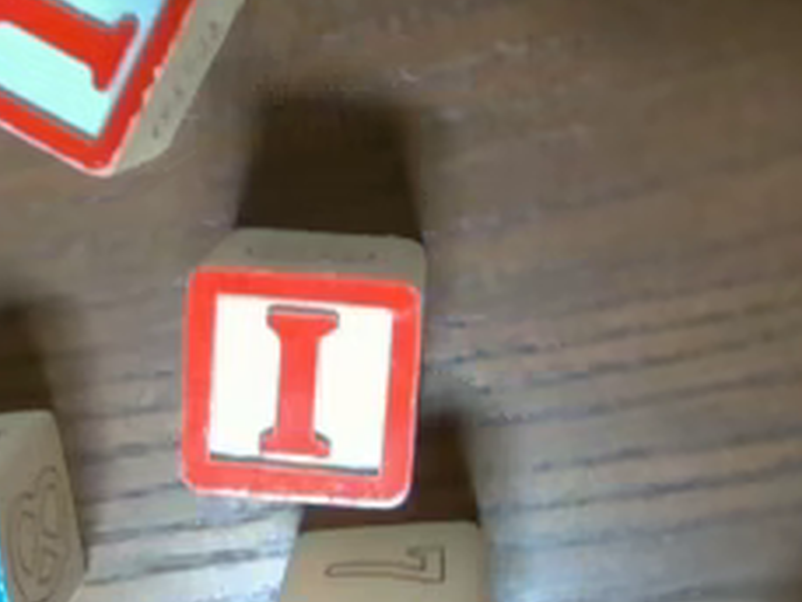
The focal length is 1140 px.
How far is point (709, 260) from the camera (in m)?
0.171
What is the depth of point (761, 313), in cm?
17.1
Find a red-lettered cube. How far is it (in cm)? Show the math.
Pixel: (306, 302)
Opposite edges: (187, 360), (418, 374)
Span in the image = sqrt((418 - 187)^2 + (374 - 360)^2) = 231 px
True span: about 3.0 cm
Depth = focal length * true span / span in the image = 1140 * 3.0 / 231 = 14.8 cm
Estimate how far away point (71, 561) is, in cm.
17.8
